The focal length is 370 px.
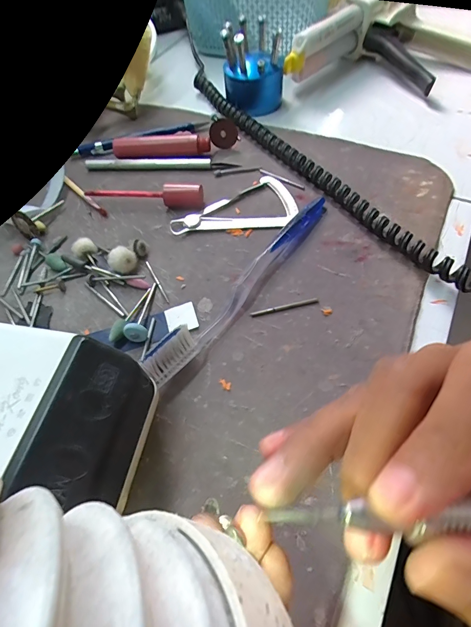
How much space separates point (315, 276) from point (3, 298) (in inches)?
8.54

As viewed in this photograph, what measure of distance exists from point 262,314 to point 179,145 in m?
0.190

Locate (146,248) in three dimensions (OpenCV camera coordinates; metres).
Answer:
(-0.066, -0.049, 0.274)

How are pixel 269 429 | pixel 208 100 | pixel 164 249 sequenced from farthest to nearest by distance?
pixel 208 100
pixel 164 249
pixel 269 429

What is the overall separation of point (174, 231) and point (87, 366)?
0.504 ft

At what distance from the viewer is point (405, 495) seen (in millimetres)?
85

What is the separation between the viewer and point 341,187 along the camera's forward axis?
0.922 ft

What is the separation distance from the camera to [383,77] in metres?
0.402

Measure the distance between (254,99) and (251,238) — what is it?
0.183 m

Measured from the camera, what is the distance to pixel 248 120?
34.5cm

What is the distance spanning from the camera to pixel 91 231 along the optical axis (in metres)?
0.291

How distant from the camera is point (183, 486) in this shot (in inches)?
7.12

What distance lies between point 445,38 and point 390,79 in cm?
7.3

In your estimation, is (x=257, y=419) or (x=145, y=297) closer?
(x=257, y=419)

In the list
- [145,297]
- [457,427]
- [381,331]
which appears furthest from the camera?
[145,297]

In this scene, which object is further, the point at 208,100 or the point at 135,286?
the point at 208,100

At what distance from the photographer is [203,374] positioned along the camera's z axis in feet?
0.703

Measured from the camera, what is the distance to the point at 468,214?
0.907 feet

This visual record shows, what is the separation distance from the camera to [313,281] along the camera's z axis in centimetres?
24.6

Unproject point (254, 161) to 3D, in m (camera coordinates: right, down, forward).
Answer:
(0.017, -0.136, 0.330)

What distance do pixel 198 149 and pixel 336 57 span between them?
23.5 centimetres

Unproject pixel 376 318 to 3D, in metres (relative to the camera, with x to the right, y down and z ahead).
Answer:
(0.087, 0.003, 0.226)

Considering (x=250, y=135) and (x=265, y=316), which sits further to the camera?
(x=250, y=135)
